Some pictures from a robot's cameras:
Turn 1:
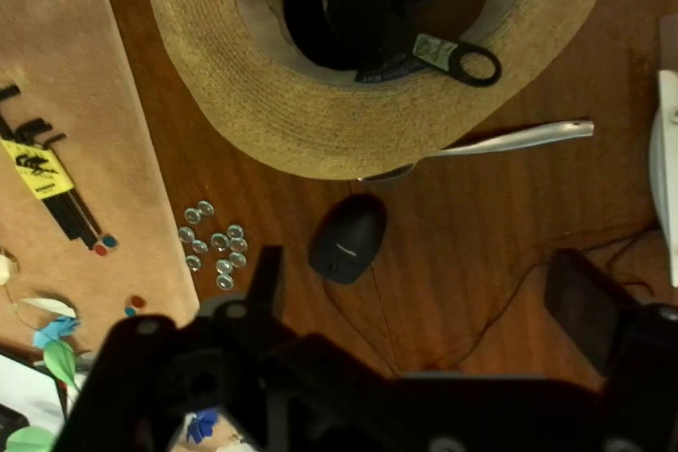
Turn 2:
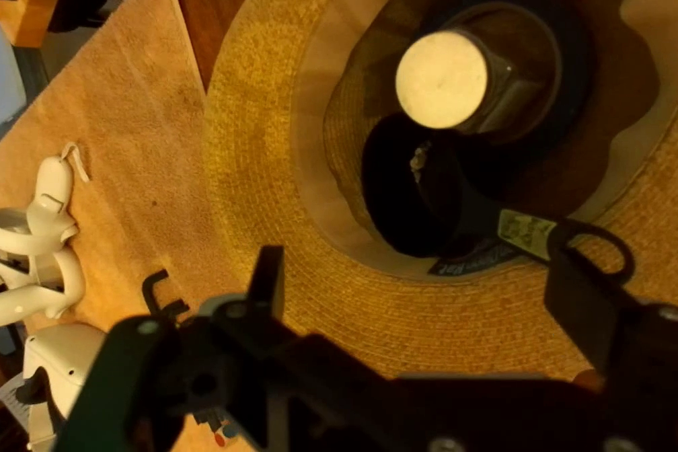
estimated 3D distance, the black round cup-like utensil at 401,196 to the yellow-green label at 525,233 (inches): 4.6
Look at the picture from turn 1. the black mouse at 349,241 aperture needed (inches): 2.5
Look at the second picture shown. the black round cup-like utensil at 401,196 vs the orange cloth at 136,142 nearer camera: black round cup-like utensil
